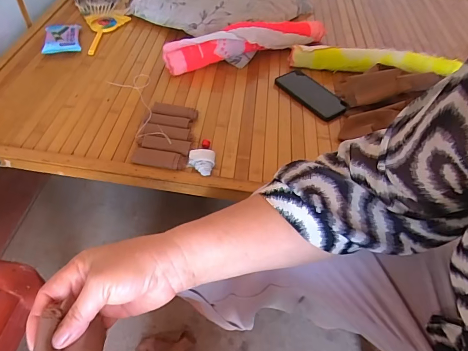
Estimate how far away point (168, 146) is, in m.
0.638
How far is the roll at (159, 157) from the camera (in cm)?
62.4
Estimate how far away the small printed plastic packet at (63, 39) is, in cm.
88.2
